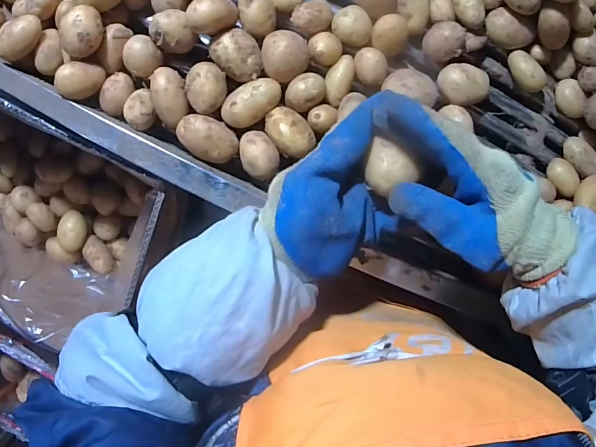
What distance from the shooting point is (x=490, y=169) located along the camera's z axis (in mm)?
254

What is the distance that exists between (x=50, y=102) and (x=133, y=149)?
0.107 m

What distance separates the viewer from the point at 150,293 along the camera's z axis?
29.1 cm

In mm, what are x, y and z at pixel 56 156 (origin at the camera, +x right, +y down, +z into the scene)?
(-381, -93, 568)

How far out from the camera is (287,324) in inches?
11.76

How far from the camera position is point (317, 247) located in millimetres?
296

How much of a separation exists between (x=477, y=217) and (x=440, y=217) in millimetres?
26

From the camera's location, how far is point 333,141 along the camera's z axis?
29.1 centimetres

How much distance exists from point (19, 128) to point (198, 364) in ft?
1.744

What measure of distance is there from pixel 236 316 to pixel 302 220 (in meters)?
0.079

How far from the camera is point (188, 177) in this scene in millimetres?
367

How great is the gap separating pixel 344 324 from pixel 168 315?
160 mm

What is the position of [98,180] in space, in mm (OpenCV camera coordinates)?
(-313, -60, 598)

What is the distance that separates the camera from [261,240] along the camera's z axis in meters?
0.284

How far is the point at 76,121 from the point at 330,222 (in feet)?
0.871

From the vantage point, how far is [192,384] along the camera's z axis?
294mm

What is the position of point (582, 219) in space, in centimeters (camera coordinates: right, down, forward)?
(22.0, 0.7, 26.7)

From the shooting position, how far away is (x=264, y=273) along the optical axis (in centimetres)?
27.5
